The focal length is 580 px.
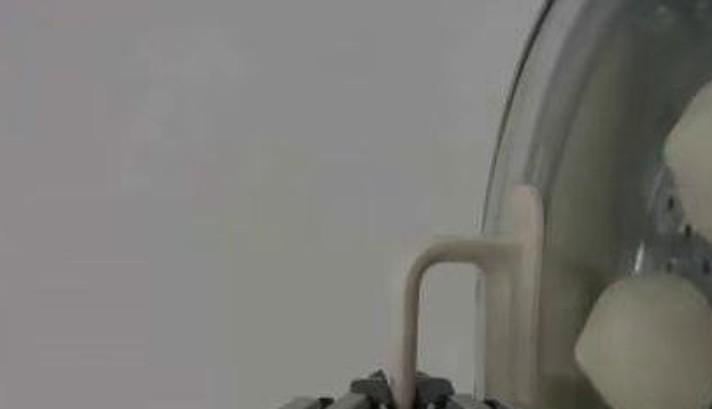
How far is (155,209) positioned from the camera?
542mm

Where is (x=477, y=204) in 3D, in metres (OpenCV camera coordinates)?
(0.113, 0.000, 0.531)

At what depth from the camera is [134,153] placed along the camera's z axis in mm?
545

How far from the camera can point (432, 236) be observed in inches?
20.95

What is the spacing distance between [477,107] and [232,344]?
315 mm

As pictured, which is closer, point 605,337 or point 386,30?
point 605,337

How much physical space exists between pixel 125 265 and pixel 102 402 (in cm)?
13.1

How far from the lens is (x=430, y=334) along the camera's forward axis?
1.755 ft

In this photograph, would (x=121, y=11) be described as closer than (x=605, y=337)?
No

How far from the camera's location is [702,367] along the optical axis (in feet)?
0.754

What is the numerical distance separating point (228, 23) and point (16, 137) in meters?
0.226

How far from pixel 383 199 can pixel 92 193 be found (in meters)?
0.272

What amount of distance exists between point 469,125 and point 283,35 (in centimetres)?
18.8

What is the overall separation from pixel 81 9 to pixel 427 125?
0.336 m

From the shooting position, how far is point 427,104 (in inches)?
20.95

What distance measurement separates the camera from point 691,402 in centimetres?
22.8

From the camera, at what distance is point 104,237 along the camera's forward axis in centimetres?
54.5

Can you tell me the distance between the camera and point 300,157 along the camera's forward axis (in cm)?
53.7

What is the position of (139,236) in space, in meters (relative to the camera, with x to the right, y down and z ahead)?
(-0.201, 0.030, 0.542)

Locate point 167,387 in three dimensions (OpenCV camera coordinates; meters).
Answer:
(-0.176, 0.171, 0.536)

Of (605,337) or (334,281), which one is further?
(334,281)
